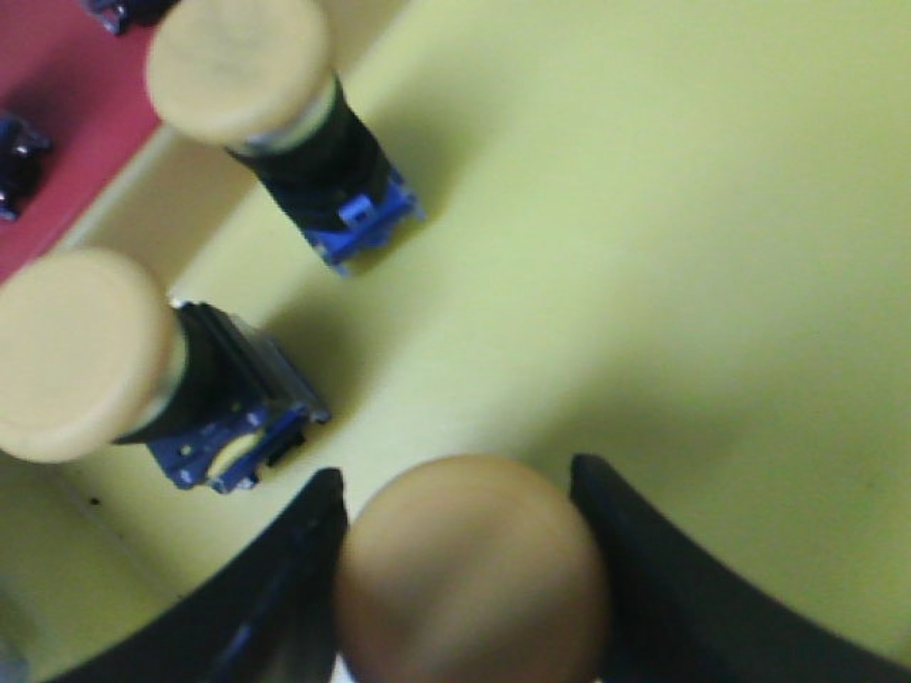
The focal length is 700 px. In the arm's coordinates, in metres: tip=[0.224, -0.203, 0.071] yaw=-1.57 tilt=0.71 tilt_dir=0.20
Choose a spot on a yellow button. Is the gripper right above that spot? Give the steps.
Yellow button: pixel (477, 561)
Spot straight below the gripper: (469, 517)
Error right in the picture ~ 0.005 m
Error up in the picture ~ -0.007 m
Picture right, in the arm's axes = (cos(yaw), sin(yaw)) = (cos(-1.57), sin(-1.57)) = (0.001, -1.000)
Picture up, in the arm's axes = (-sin(yaw), cos(yaw)) = (1.000, 0.001)
Move = error right * picture right + error up * picture up = 0.005 * (0.001, -1.000) + (-0.007) * (1.000, 0.001) = (-0.007, -0.005) m
Target = tip + move = (0.224, -0.203) + (-0.007, -0.005) = (0.217, -0.208) m
Length of the move = sqrt((-0.007)**2 + (-0.005)**2) = 0.009 m
Lined up (within 0.02 m)? 0.009 < 0.02, so yes
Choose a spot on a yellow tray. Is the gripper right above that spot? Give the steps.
Yellow tray: pixel (655, 241)
Spot straight below the gripper: (469, 517)
Error right in the picture ~ 0.042 m
Error up in the picture ~ 0.073 m
Picture right, in the arm's axes = (cos(yaw), sin(yaw)) = (cos(-1.57), sin(-1.57)) = (0.001, -1.000)
Picture up, in the arm's axes = (-sin(yaw), cos(yaw)) = (1.000, 0.001)
Move = error right * picture right + error up * picture up = 0.042 * (0.001, -1.000) + 0.073 * (1.000, 0.001) = (0.073, -0.042) m
Target = tip + move = (0.224, -0.203) + (0.073, -0.042) = (0.297, -0.245) m
Length of the move = sqrt(0.073**2 + (-0.042)**2) = 0.084 m
Lined up (within 0.02 m)? 0.084 >= 0.02, so no
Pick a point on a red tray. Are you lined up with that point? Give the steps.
Red tray: pixel (64, 94)
Spot straight below the gripper: (469, 517)
Error right in the picture ~ -0.142 m
Error up in the picture ~ 0.144 m
Picture right, in the arm's axes = (cos(yaw), sin(yaw)) = (cos(-1.57), sin(-1.57)) = (0.001, -1.000)
Picture up, in the arm's axes = (-sin(yaw), cos(yaw)) = (1.000, 0.001)
Move = error right * picture right + error up * picture up = -0.142 * (0.001, -1.000) + 0.144 * (1.000, 0.001) = (0.144, 0.142) m
Target = tip + move = (0.224, -0.203) + (0.144, 0.142) = (0.368, -0.061) m
Length of the move = sqrt(0.144**2 + 0.142**2) = 0.202 m
Lined up (within 0.02 m)? 0.202 >= 0.02, so no
